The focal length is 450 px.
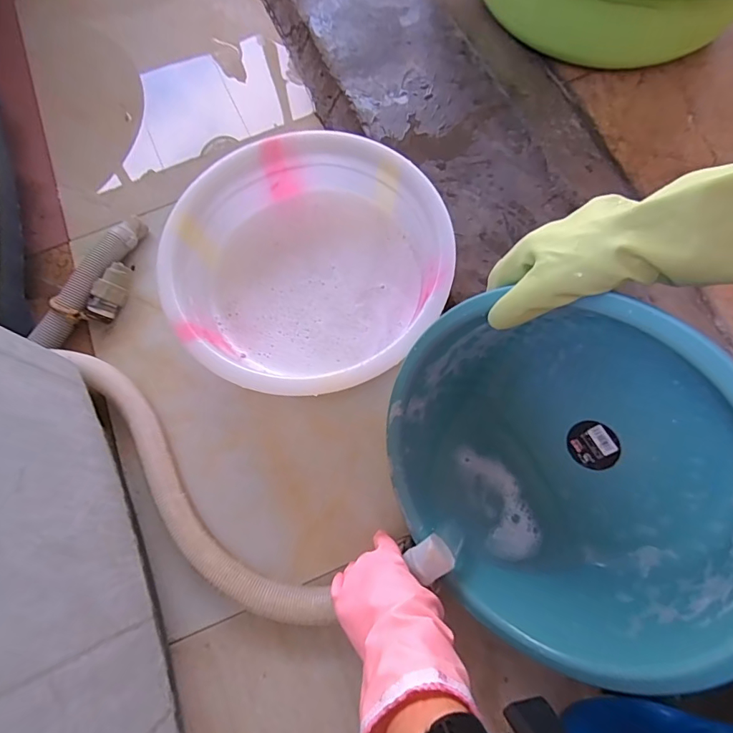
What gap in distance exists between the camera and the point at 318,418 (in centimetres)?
59.5

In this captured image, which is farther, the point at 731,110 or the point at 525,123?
the point at 731,110

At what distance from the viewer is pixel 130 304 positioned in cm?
68.1

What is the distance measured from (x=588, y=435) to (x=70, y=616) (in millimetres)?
504

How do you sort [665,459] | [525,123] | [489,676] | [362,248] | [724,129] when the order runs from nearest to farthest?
[665,459], [489,676], [362,248], [525,123], [724,129]

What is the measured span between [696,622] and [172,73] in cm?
100.6

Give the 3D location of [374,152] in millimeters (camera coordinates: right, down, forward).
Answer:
(10, -273, 575)

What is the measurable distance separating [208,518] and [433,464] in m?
0.285

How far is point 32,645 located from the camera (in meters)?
0.318

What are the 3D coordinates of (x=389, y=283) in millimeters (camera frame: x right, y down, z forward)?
(31, -110, 592)

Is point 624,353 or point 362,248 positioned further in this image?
point 362,248

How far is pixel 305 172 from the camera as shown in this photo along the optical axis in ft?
2.015

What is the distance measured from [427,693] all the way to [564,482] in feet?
0.928

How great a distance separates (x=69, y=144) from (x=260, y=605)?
2.734 ft

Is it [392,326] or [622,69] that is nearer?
[392,326]

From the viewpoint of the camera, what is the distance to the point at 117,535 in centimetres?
47.1

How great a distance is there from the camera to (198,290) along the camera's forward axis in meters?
0.585

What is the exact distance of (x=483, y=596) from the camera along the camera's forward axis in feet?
1.528

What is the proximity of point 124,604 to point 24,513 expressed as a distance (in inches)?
5.44

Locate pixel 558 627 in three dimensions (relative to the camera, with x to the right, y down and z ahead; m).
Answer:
(0.184, 0.250, 0.432)

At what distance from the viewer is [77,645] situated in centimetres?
35.9

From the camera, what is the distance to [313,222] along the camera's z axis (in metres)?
0.628

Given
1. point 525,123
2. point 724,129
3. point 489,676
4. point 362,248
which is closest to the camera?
point 489,676
